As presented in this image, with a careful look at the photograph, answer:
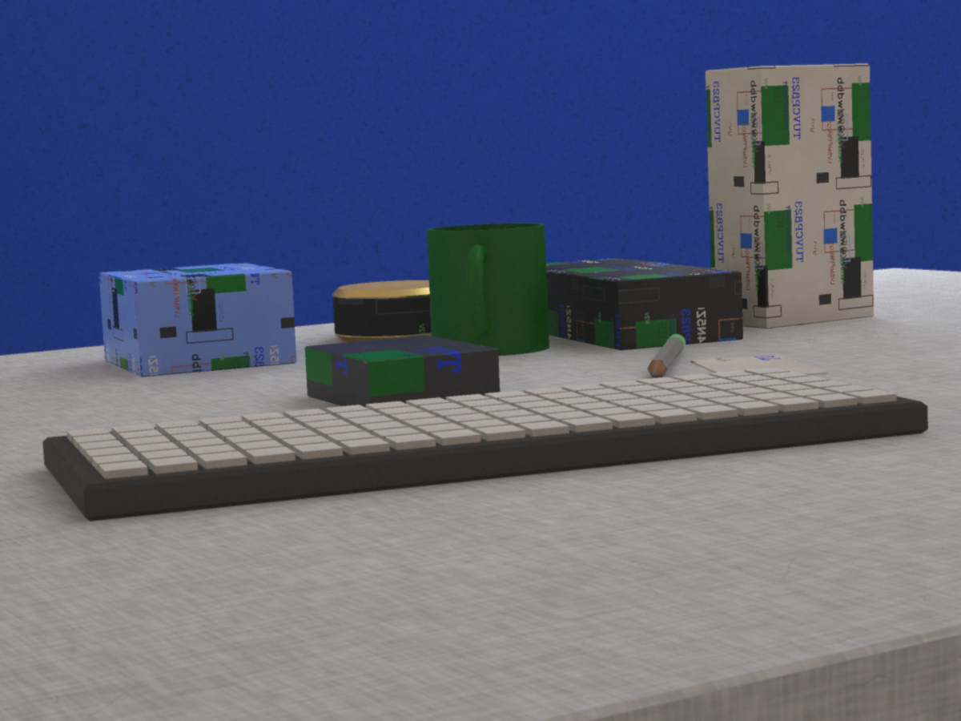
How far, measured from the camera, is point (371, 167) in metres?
4.75

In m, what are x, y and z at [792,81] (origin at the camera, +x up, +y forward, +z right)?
(0.182, 1.246, 0.203)

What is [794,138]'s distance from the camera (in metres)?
1.25

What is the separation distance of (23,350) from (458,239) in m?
3.68

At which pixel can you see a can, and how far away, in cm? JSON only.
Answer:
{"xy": [382, 310], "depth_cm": 125.9}

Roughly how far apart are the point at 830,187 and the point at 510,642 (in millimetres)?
810

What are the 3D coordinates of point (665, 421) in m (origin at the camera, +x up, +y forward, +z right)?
(-0.025, 0.789, 0.077)

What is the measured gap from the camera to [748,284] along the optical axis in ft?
4.15

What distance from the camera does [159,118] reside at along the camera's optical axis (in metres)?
4.66

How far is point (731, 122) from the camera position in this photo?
1262mm

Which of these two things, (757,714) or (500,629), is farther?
(500,629)

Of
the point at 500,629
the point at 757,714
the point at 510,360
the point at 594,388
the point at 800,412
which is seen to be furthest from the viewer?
the point at 510,360

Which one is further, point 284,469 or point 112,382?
point 112,382

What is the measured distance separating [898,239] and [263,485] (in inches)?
173.81

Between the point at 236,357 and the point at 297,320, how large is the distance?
11.882 feet

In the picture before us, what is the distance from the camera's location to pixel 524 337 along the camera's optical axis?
1.17m

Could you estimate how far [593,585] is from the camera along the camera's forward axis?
0.58m

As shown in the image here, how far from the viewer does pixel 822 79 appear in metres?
1.26
